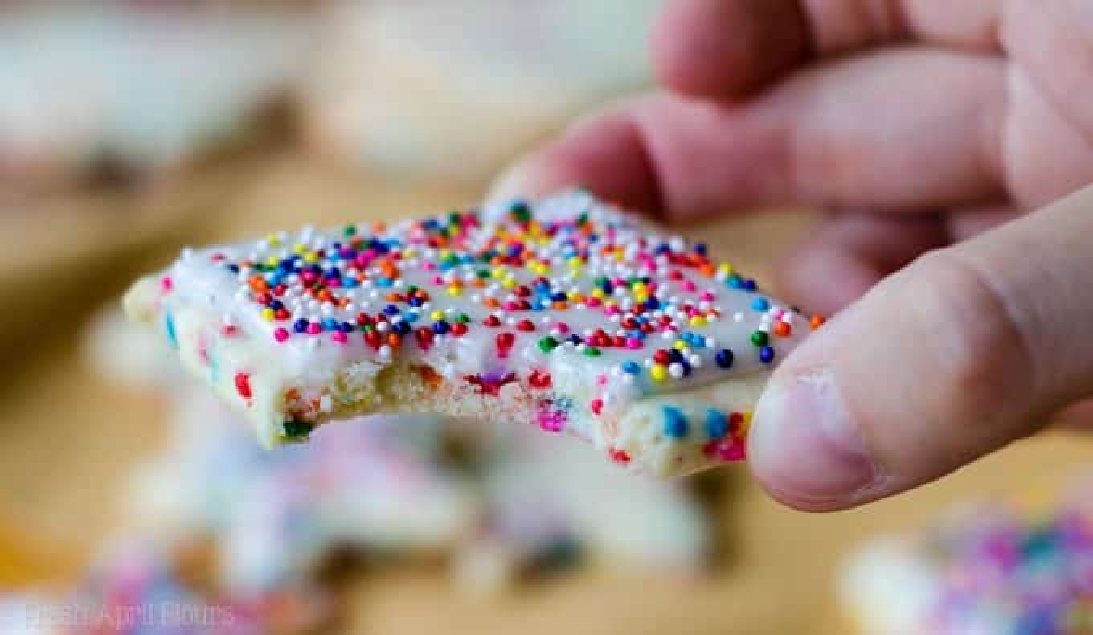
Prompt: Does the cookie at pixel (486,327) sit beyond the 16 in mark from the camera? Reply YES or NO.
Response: NO.

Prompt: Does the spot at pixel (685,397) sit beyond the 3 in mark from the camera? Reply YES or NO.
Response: YES.

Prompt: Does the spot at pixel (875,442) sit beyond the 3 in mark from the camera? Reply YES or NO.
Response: YES.

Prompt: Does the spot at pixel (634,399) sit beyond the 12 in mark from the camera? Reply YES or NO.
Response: NO.

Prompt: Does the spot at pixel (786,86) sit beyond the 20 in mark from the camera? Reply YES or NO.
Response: NO.

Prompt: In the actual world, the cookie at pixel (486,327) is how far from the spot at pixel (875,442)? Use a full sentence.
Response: The actual distance between the cookie at pixel (486,327) and the spot at pixel (875,442) is close to 3.9 cm.

